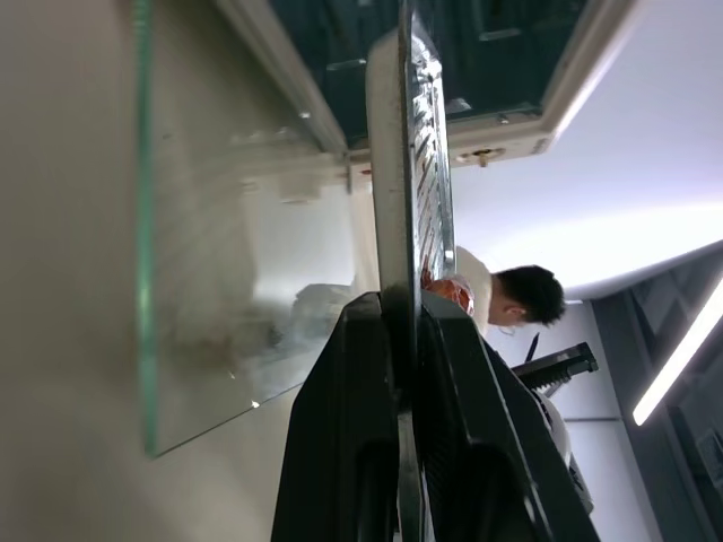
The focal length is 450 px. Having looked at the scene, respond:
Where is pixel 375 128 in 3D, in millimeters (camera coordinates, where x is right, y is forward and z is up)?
(2, 78, 25)

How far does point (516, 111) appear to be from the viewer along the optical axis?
1.103 feet

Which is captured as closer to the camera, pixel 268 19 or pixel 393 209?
pixel 393 209

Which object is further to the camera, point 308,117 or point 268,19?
point 308,117

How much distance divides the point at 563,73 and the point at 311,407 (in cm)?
31.9

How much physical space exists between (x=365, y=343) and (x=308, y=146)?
0.250 meters

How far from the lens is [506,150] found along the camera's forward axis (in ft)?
1.228

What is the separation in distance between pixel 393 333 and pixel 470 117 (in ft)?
1.005

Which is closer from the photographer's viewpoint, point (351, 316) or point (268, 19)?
point (351, 316)

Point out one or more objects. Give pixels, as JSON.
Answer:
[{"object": "glass door", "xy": [210, 281]}]

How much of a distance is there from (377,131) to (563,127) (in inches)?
12.54

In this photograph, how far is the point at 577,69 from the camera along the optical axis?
283 millimetres

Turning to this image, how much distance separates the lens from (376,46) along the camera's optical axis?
0.268 feet

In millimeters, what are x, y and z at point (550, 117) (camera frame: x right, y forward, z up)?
(141, 331, 115)

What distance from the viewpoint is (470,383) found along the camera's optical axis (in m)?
0.064

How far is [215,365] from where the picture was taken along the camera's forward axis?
173 millimetres

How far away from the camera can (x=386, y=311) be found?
7.9 cm

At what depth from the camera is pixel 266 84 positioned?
24.3cm
